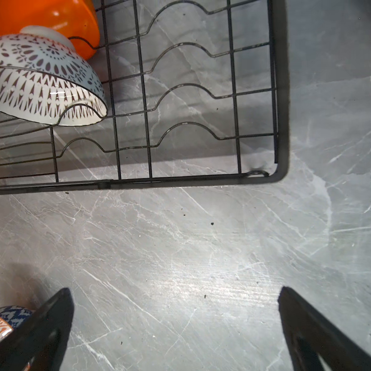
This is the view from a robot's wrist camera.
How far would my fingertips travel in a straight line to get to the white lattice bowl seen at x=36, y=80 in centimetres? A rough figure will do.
25

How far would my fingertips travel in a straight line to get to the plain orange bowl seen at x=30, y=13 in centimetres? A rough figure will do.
28

